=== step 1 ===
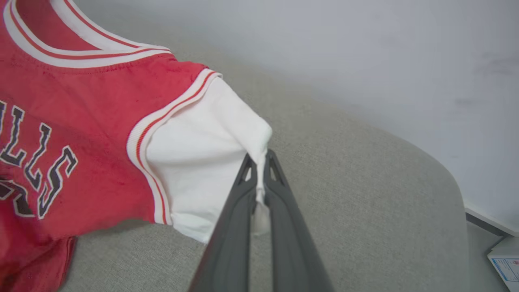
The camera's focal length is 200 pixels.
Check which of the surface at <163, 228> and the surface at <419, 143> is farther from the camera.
the surface at <419, 143>
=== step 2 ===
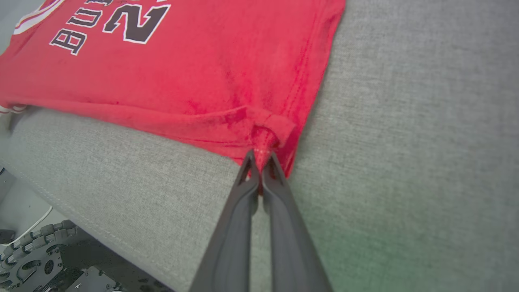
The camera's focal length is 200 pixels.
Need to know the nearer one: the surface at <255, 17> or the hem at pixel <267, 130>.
the hem at pixel <267, 130>
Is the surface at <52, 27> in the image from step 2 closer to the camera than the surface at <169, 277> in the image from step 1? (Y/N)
N
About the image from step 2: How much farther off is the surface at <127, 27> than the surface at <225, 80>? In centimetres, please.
4.1 cm
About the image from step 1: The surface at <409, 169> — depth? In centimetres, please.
31.0 cm
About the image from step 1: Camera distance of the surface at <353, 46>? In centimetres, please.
41.8 cm
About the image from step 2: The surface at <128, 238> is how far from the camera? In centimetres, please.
14.0 cm
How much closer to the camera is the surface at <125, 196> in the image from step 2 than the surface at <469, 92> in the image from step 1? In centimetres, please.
23.8 cm
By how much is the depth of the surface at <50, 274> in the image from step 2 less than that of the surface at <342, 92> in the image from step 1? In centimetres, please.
18.7 cm
